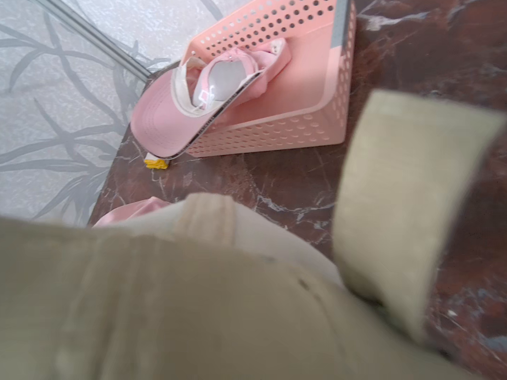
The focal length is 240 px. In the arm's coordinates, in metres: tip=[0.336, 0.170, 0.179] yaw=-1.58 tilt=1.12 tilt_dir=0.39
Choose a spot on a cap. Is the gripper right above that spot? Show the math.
Cap: pixel (161, 305)
Where the gripper would land: (357, 312)
Error right in the image ~ 0.013 m, after correcting for the viewing angle (in raw pixels, the point is left of the landing spot)
Error up in the image ~ -0.001 m
Image right, in the arm's axes = (cos(yaw), sin(yaw)) = (cos(-1.58), sin(-1.58)) = (-0.009, -1.000)
Image up, in the arm's axes = (-sin(yaw), cos(yaw)) = (1.000, -0.009)
Move = error right * image right + error up * image up = 0.013 * (-0.009, -1.000) + (-0.001) * (1.000, -0.009) = (-0.001, -0.013) m
Target = tip + move = (0.336, 0.170) + (-0.001, -0.013) = (0.335, 0.157) m
Distance to move = sqrt((-0.001)**2 + (-0.013)**2) = 0.013 m
Lined up (within 0.02 m)? 0.013 < 0.02, so yes
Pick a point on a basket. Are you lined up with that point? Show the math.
Basket: pixel (271, 131)
Where the gripper would land: (357, 312)
Error right in the image ~ -0.041 m
Error up in the image ~ 0.173 m
Image right, in the arm's axes = (cos(yaw), sin(yaw)) = (cos(-1.58), sin(-1.58)) = (-0.009, -1.000)
Image up, in the arm's axes = (-sin(yaw), cos(yaw)) = (1.000, -0.009)
Move = error right * image right + error up * image up = -0.041 * (-0.009, -1.000) + 0.173 * (1.000, -0.009) = (0.173, 0.039) m
Target = tip + move = (0.336, 0.170) + (0.173, 0.039) = (0.509, 0.209) m
Distance to move = sqrt(0.173**2 + 0.039**2) = 0.177 m
Lined up (within 0.02 m)? 0.177 >= 0.02, so no
